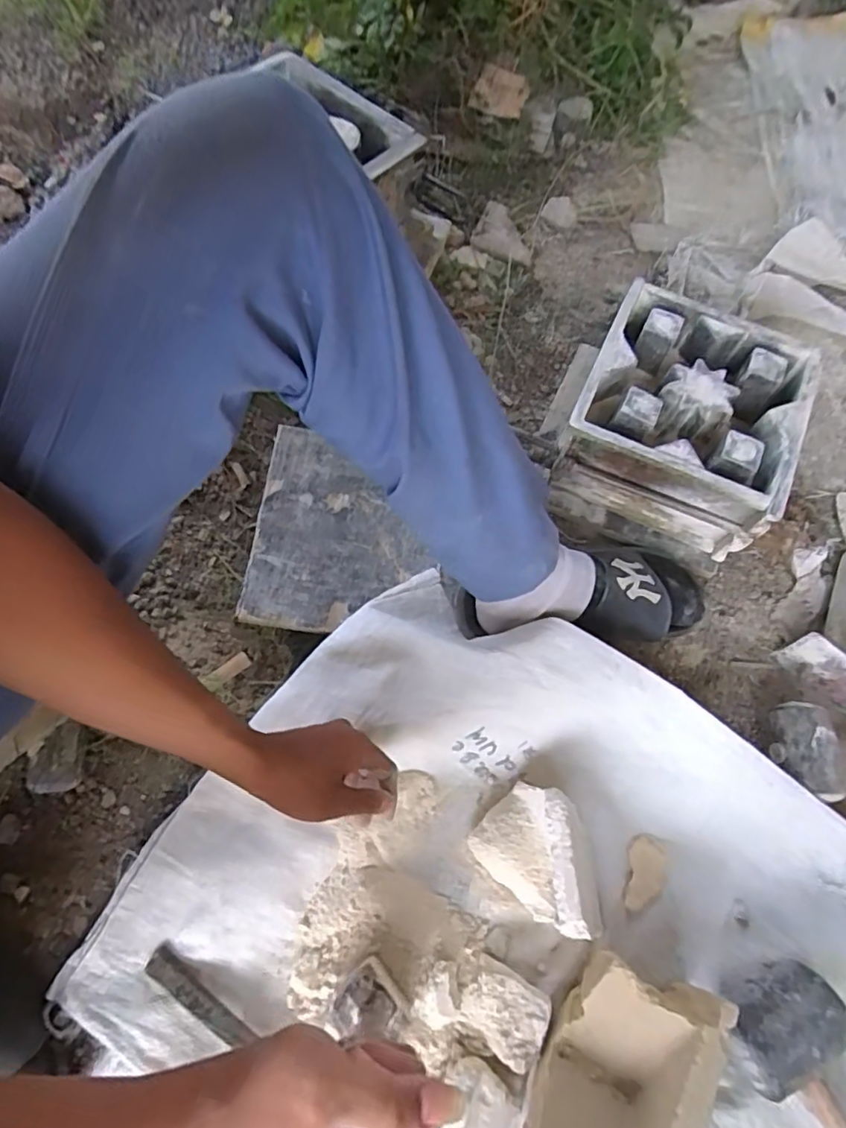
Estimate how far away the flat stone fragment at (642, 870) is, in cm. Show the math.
Edges: (646, 834), (637, 914)
Actual span ~ 7.9 cm
Span in the image = sqrt((646 - 637)**2 + (914 - 834)**2) = 81 px
Focal length ~ 590 px
Distance = focal length * actual span / span in the image = 590 * 7.9 / 81 = 57.5 cm
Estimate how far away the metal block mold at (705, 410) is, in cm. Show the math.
Edges: (735, 316), (643, 546)
Actual span ~ 28.6 cm
Span in the image = sqrt((735 - 643)**2 + (546 - 316)**2) = 248 px
Distance = focal length * actual span / span in the image = 590 * 28.6 / 248 = 68.0 cm
